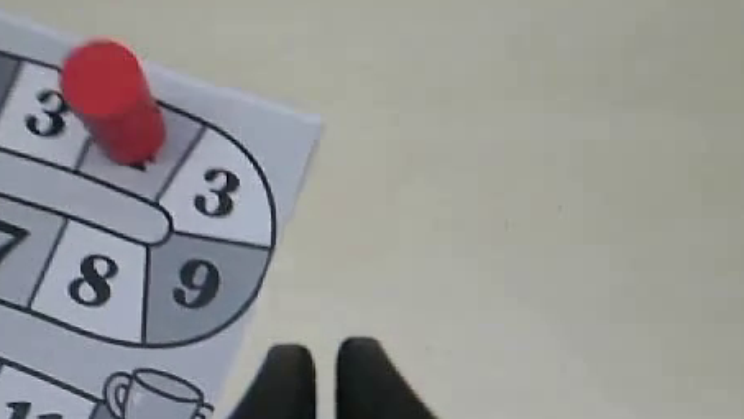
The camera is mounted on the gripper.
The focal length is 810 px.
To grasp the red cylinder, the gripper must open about 2.9 cm.
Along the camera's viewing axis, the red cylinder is 33.0 cm out.
